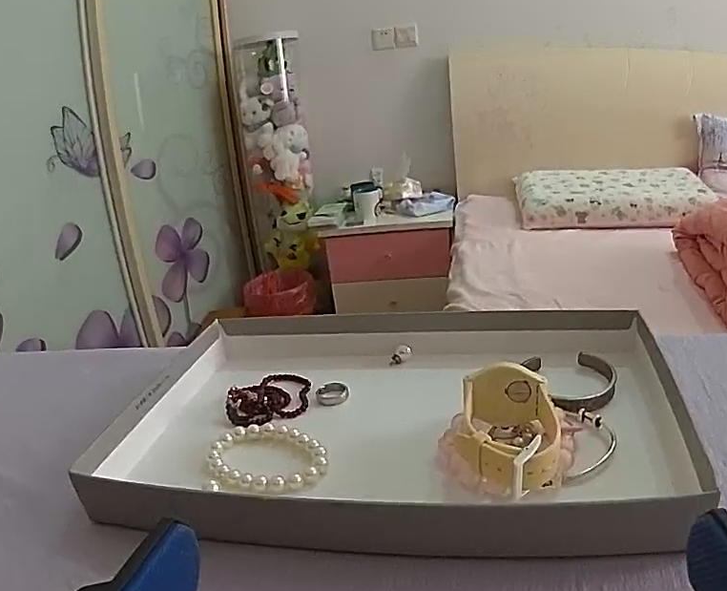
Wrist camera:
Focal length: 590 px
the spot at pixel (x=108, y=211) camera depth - 1564 mm
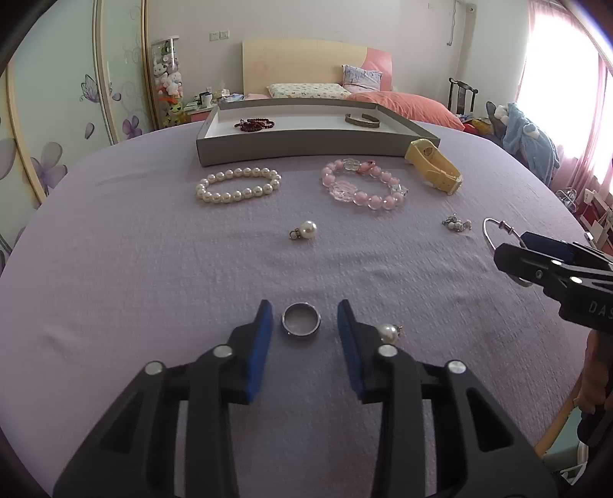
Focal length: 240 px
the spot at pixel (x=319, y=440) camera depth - 83 mm
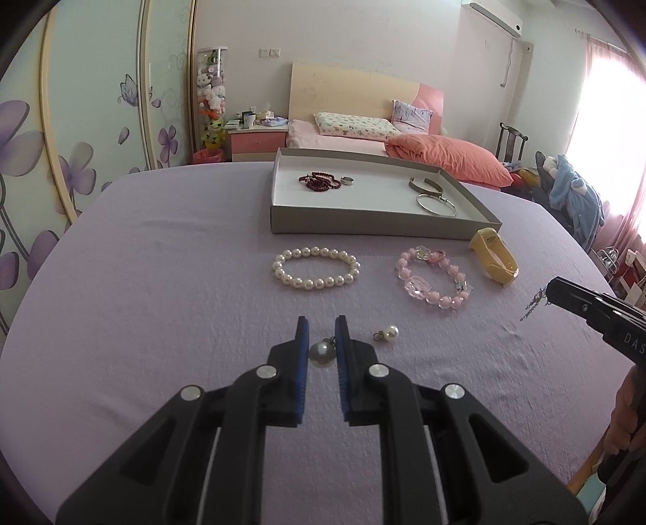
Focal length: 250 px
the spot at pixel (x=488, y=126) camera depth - 2121 mm
